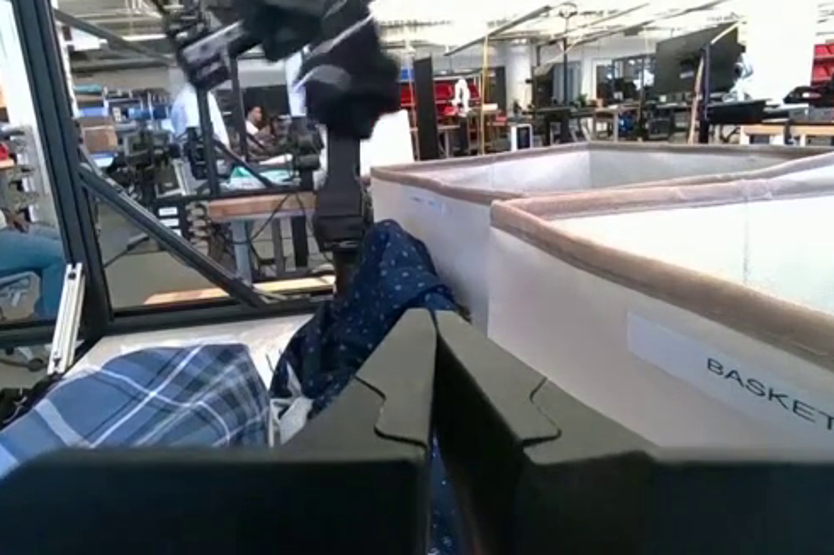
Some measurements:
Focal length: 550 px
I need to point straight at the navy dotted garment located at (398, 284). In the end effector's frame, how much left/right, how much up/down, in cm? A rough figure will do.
Shift 1 centimetre right and 10 centimetres down.
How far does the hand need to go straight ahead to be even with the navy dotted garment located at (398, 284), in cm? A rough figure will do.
26 centimetres along the approach axis.
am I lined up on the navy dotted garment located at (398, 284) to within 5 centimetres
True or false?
False.
